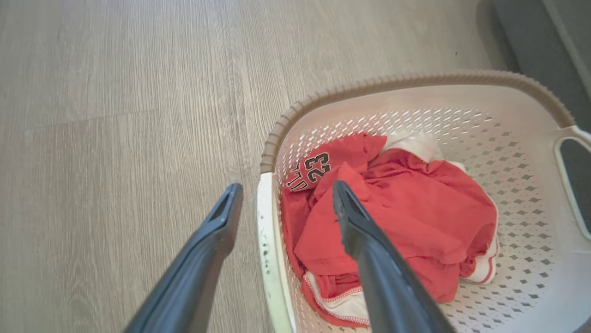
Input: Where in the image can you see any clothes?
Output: (415, 208)
